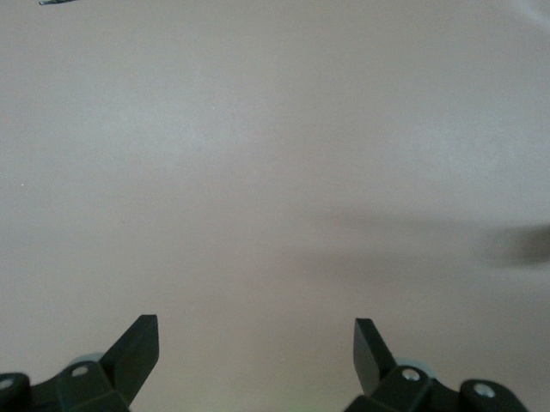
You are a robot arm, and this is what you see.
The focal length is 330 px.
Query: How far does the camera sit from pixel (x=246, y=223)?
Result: 0.632 m
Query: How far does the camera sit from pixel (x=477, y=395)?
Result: 0.094 m
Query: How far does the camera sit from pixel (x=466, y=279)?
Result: 0.655 m
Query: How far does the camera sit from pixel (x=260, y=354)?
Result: 0.669 m
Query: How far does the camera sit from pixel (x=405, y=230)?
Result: 0.639 m
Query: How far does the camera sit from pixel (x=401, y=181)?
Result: 0.627 m
